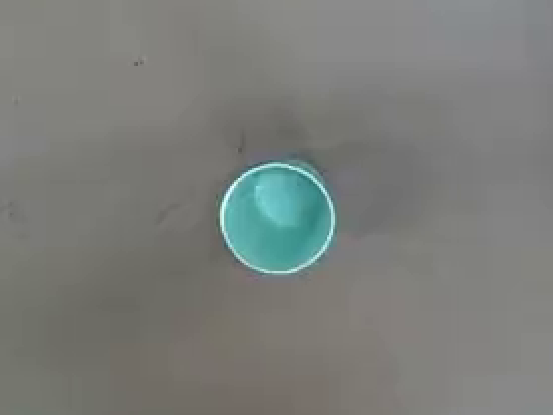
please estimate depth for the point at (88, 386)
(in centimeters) 65.8 cm
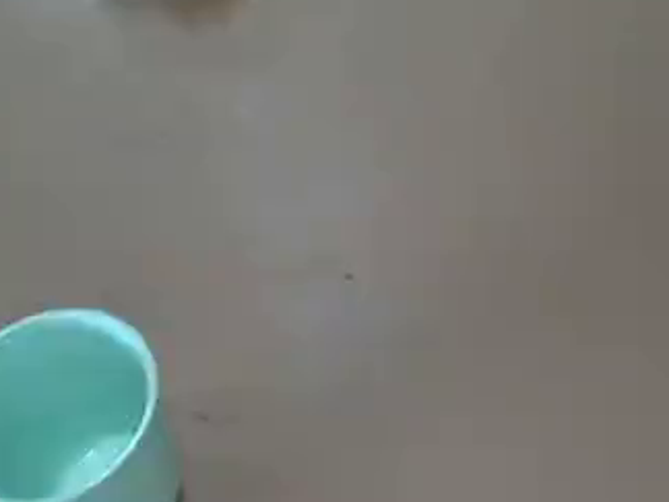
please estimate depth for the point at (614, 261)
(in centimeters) 39.8 cm
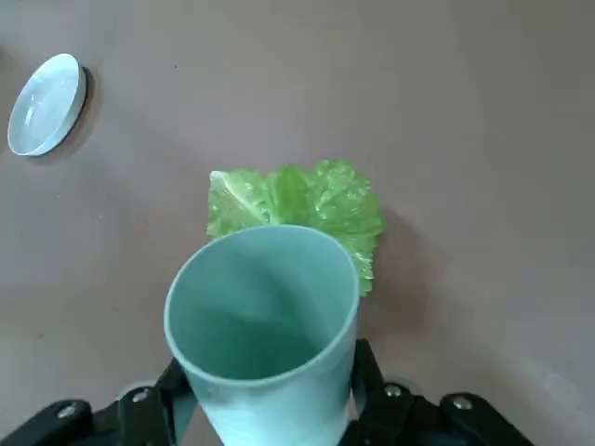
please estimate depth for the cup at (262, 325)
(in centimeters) 17.1 cm
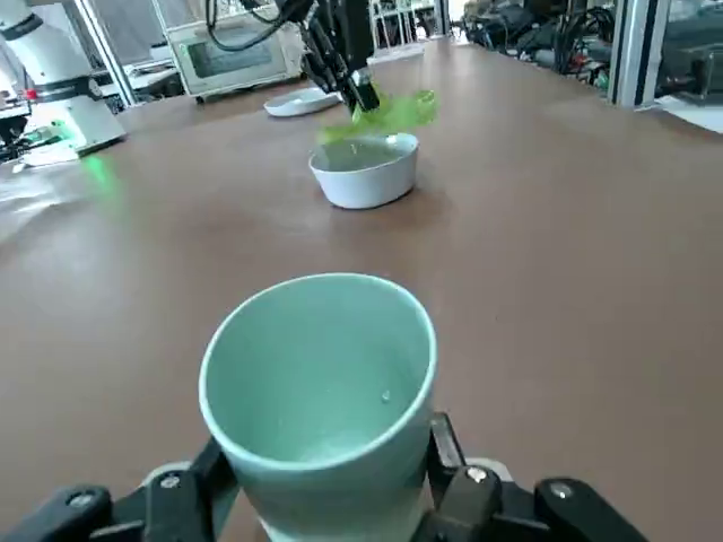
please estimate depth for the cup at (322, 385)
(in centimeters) 16.3 cm
